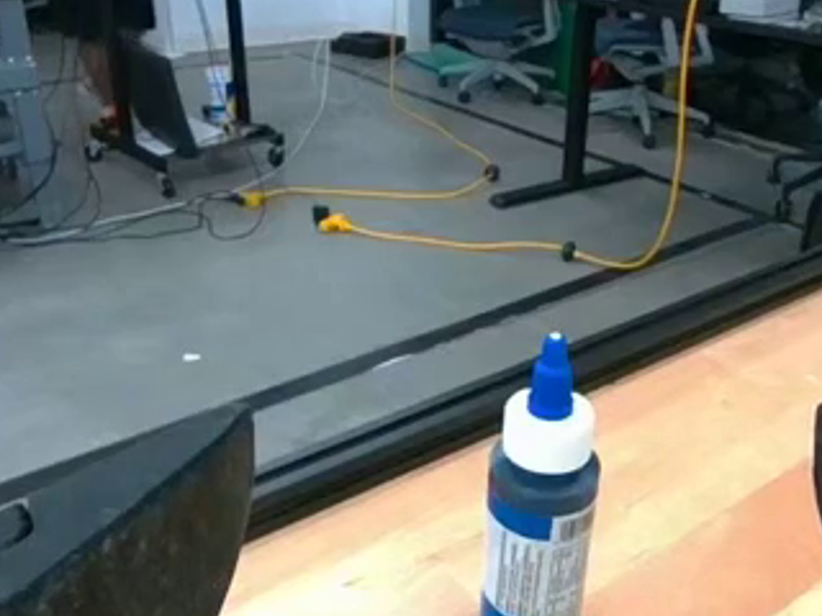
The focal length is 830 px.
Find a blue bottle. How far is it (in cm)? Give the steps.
Position in the image: (538, 524)
Opposite edges: (489, 497), (594, 503)
Size in pixels = sqrt((594 - 489)**2 + (503 - 497)**2) = 105 px
True size ~ 3.2 cm
Depth = focal length * true size / size in pixels = 830 * 3.2 / 105 = 25.3 cm
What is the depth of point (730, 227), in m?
2.86
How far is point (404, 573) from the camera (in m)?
0.32
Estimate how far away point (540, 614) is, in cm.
26.7
